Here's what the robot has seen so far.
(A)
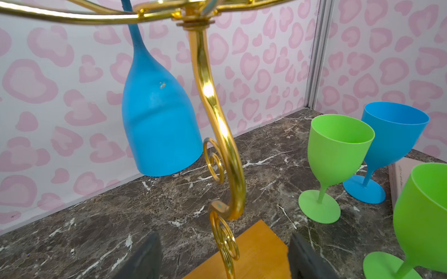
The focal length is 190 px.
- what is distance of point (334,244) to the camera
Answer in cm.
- Point (334,244) is at a depth of 31.5 cm.
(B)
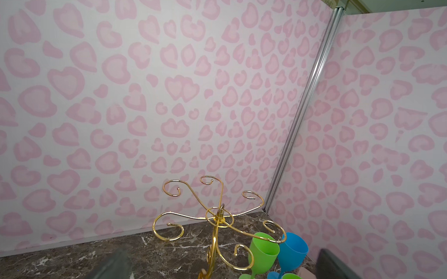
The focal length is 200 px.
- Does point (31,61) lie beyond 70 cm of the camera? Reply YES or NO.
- NO
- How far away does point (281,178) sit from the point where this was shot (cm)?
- The depth of point (281,178) is 105.9 cm.
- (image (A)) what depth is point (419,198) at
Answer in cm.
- The distance between the lens and point (419,198) is 18.6 cm.
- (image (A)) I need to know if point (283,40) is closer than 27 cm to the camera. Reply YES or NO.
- NO
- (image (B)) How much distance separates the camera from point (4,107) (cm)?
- The camera sees point (4,107) at a depth of 44.3 cm.
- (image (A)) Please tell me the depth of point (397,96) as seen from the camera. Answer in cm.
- From where the picture was taken, point (397,96) is about 55.2 cm away.
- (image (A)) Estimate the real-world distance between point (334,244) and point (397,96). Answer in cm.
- Measured in 3D, the distance from point (334,244) to point (397,96) is 49.2 cm.
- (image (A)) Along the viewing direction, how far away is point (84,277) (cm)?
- Point (84,277) lies at roughly 29.9 cm from the camera.
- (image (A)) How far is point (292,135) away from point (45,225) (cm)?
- The segment joining point (292,135) and point (45,225) has a length of 62.8 cm.
